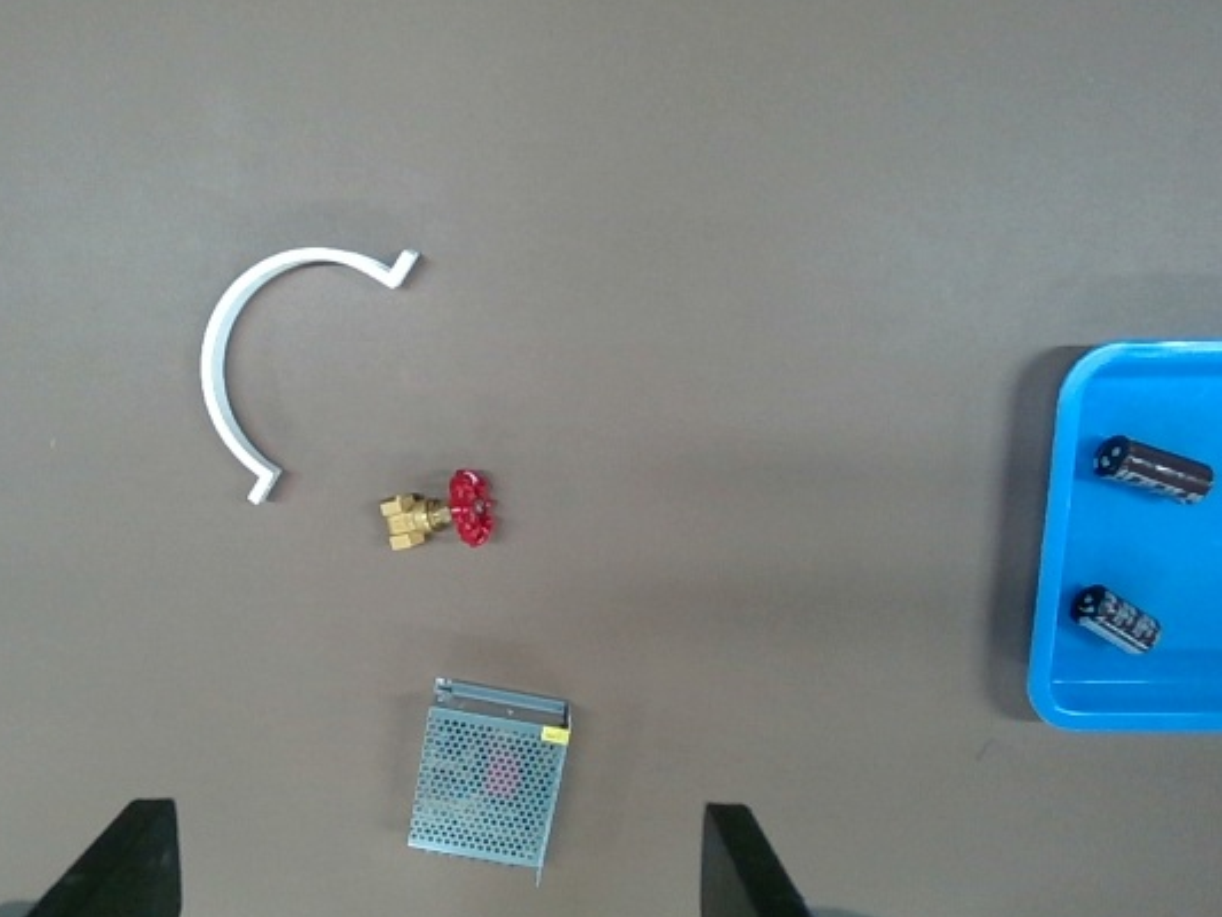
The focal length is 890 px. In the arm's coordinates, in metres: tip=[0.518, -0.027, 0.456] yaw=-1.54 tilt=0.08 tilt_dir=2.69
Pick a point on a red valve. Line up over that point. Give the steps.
Red valve: pixel (471, 494)
Spot straight below the gripper: (504, 503)
Offset right in the image ≈ -0.021 m
Offset up in the image ≈ 0.012 m
Image right, in the arm's axes = (cos(yaw), sin(yaw)) = (cos(-1.54), sin(-1.54)) = (0.031, -1.000)
Image up, in the arm's axes = (-sin(yaw), cos(yaw)) = (1.000, 0.031)
Move = offset right × image right + offset up × image up = -0.021 × (0.031, -1.000) + 0.012 × (1.000, 0.031) = (0.011, 0.021) m
Goal = tip + move = (0.518, -0.027) + (0.011, 0.021) = (0.529, -0.006) m
Length of the move = √(0.011² + 0.021²) = 0.024 m
Already lined up (within 0.02 m)? 0.024 ≥ 0.02, so no
